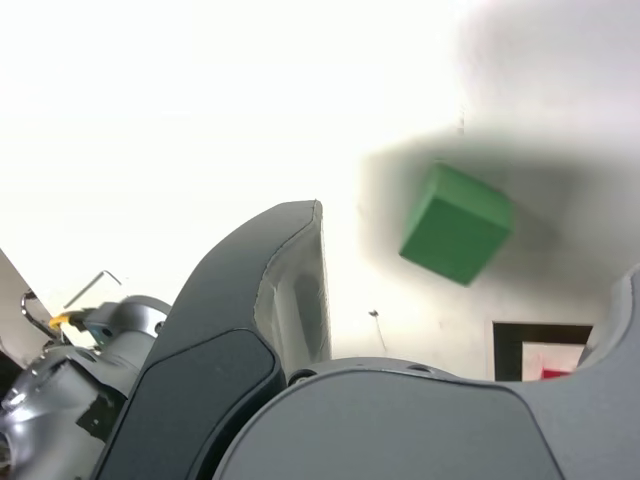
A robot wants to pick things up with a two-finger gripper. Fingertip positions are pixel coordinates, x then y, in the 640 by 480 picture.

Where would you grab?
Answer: [[386, 199], [505, 252]]

